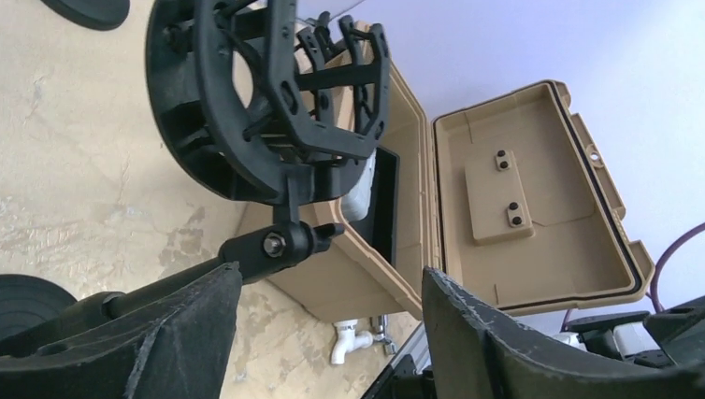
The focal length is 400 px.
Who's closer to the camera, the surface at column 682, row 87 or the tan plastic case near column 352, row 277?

the tan plastic case near column 352, row 277

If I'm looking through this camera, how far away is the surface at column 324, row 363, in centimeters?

around 56.9 cm

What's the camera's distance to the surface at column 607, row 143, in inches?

around 29.7 in

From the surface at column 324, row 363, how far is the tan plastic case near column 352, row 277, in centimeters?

around 17.7 cm

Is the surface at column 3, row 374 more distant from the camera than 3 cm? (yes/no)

yes

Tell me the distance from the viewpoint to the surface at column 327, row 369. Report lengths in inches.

around 22.4 in

